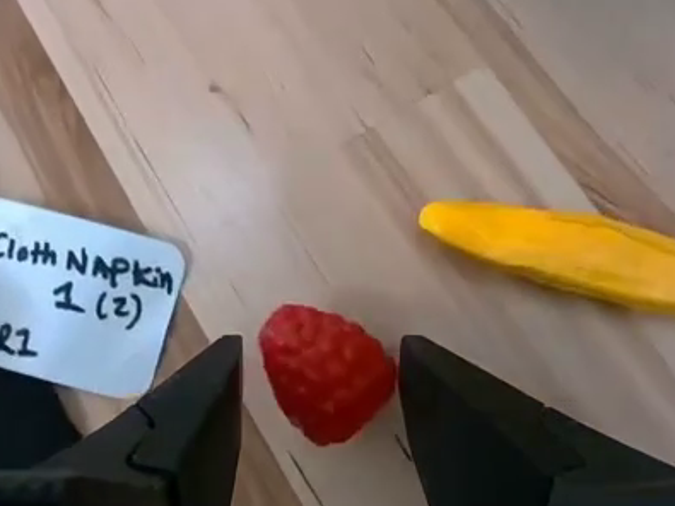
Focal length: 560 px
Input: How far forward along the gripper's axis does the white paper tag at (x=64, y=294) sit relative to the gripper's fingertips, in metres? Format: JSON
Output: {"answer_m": 0.015}
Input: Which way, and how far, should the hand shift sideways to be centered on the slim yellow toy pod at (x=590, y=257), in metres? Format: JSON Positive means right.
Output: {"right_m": 0.050}
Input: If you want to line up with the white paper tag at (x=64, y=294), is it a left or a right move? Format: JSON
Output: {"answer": "left"}
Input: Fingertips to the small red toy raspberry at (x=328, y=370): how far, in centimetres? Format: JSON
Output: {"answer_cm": 0.9}
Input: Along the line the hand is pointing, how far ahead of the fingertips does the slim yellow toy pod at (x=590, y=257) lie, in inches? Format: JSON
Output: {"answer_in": 0.2}
